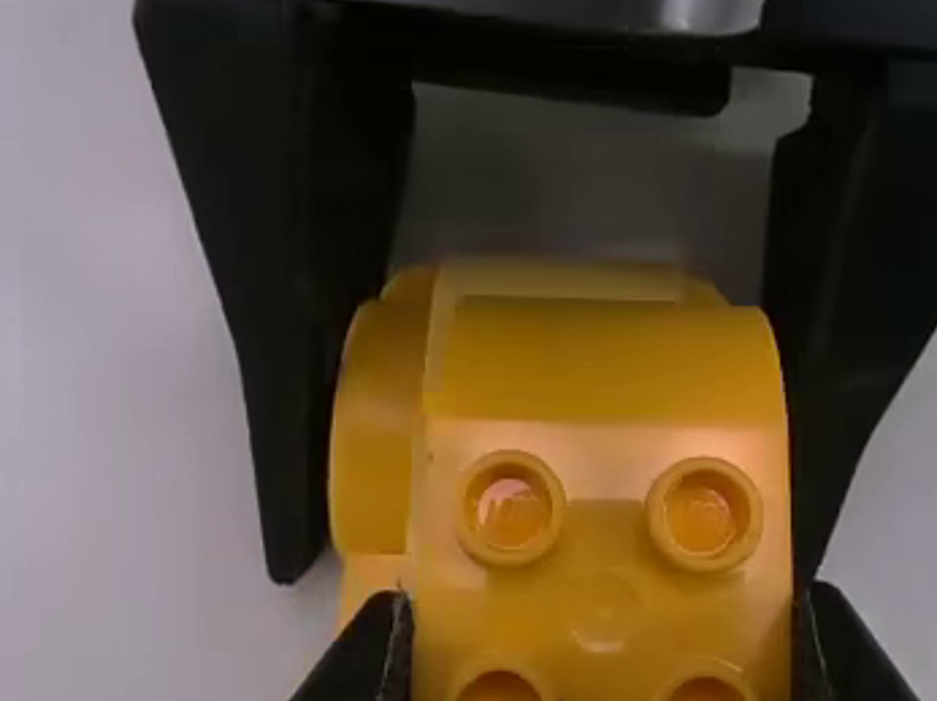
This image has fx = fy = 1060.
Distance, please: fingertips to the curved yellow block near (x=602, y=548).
13 mm
